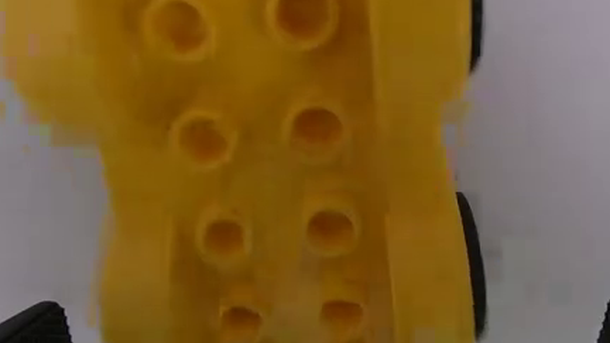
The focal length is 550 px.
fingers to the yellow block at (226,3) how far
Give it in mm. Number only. 58
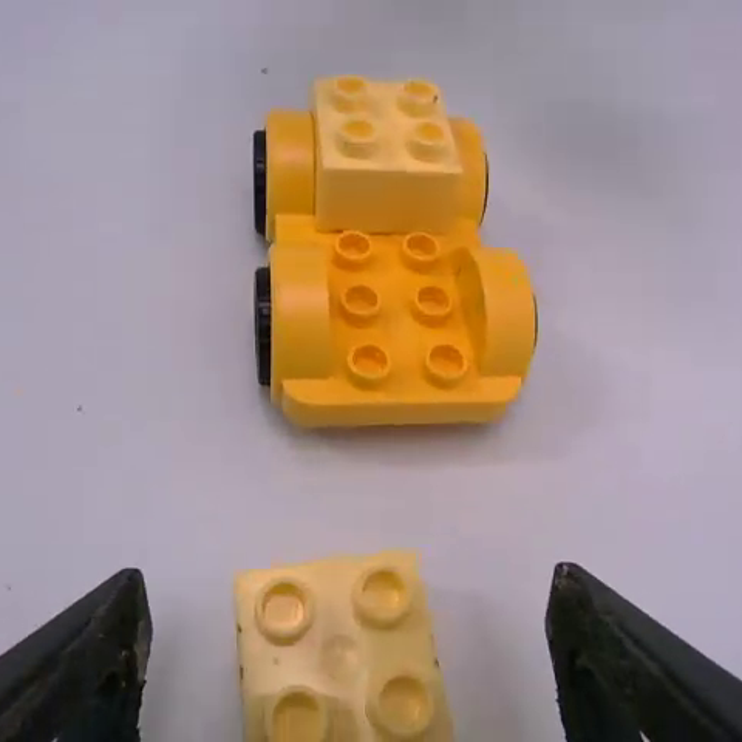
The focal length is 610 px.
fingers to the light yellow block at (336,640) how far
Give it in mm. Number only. 7
